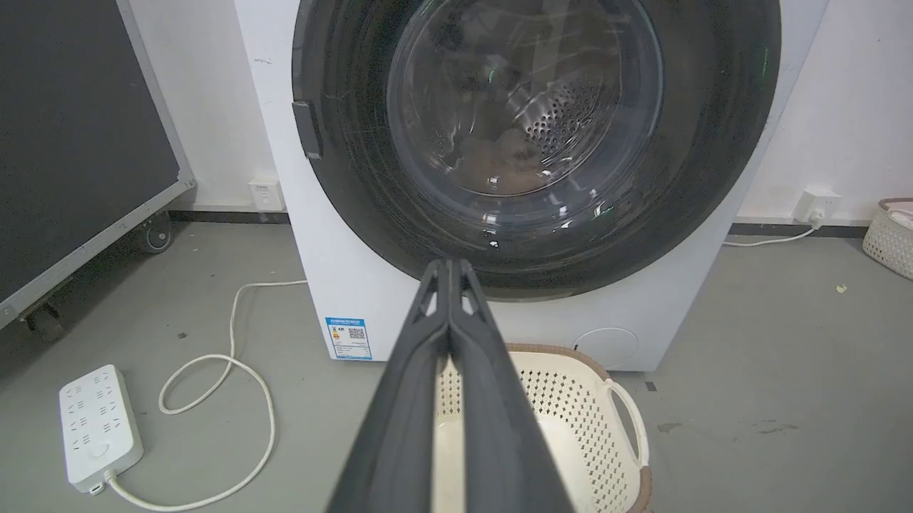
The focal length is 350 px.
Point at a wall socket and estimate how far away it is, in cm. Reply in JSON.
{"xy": [819, 198], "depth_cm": 97.9}
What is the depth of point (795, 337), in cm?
74.1
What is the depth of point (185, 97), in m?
0.943
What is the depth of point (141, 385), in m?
0.654
